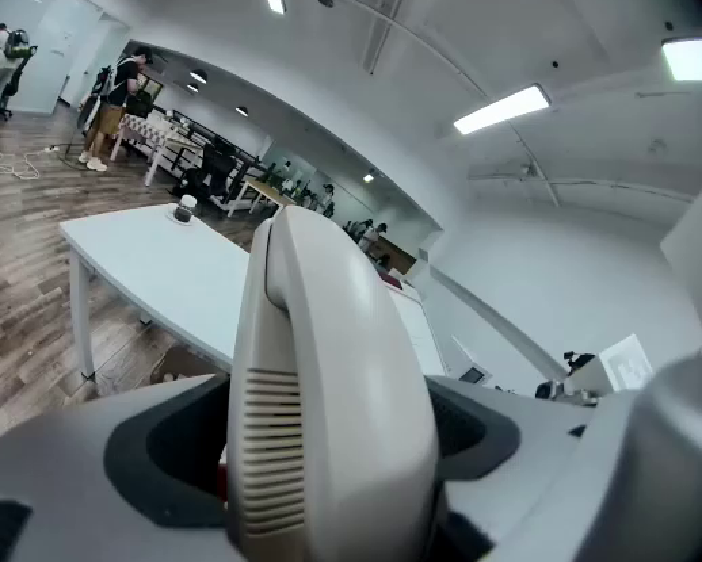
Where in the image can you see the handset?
(329, 401)

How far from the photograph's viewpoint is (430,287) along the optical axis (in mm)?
3522

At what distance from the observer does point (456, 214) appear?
11.664 feet

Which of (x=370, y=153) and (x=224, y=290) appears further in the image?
(x=370, y=153)

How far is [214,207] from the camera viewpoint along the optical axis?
9.564 feet

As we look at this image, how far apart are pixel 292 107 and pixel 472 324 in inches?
163.24

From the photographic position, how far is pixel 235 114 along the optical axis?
4560 millimetres

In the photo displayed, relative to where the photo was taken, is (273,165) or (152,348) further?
(273,165)

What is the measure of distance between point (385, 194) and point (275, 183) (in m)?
3.016

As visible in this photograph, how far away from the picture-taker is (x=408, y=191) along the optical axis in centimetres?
330.1

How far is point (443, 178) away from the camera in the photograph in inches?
131.30

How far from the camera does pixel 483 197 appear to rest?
3.314 metres

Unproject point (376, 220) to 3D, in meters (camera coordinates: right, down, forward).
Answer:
(0.740, -1.759, 5.814)

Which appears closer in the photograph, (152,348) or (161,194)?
(152,348)

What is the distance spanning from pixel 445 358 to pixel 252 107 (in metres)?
7.229

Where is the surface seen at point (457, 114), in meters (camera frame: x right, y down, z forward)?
(1.696, -2.526, 2.499)

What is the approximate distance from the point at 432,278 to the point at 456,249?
2.072 ft

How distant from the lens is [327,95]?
259.7 centimetres
